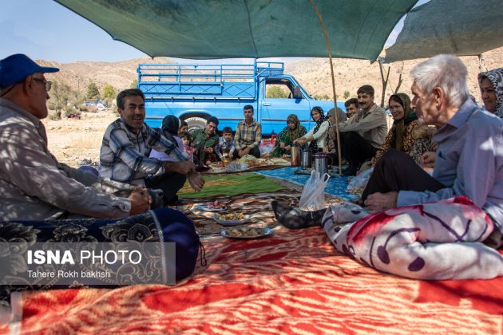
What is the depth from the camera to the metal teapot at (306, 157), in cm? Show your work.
Opposite edges: (306, 148), (305, 169)
Real span parallel to the image plane ≈ 32.3 cm
Span in the image = √((306 - 305)² + (169 - 148)²) = 21 px
Focal length ≈ 440 px
Depth = focal length × real span / span in the image = 440 × 32.3 / 21 = 676.8 cm
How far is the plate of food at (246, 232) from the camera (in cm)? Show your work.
Opposite edges: (221, 232), (273, 232)
Real span parallel to the image plane ≈ 36.2 cm
Span in the image = 273 - 221 = 52 px
Depth = focal length × real span / span in the image = 440 × 36.2 / 52 = 306.3 cm
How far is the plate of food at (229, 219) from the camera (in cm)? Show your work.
Opposite edges: (214, 219), (250, 218)
Real span parallel to the image plane ≈ 29.7 cm
Span in the image = √((250 - 214)² + (219 - 218)²) = 36 px
Depth = focal length × real span / span in the image = 440 × 29.7 / 36 = 363.0 cm
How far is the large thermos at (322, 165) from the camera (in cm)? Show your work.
Opposite edges: (319, 152), (321, 175)
Real span parallel to the image plane ≈ 28.6 cm
Span in the image = √((321 - 319)² + (175 - 152)²) = 23 px
Depth = focal length × real span / span in the image = 440 × 28.6 / 23 = 547.1 cm
